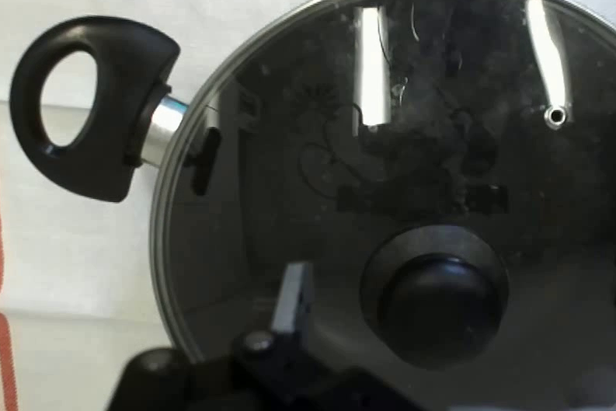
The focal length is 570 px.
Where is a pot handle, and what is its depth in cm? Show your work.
Pixel: (90, 166)
Opposite edges: (52, 180), (117, 18)
Span in pixels = sqrt((117 - 52)^2 + (180 - 18)^2) = 175 px
True span ≈ 7.9 cm
Distance = focal length * true span / span in pixels = 570 * 7.9 / 175 = 25.7 cm
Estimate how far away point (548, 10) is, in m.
0.232
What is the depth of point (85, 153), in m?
0.260
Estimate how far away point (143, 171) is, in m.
0.367
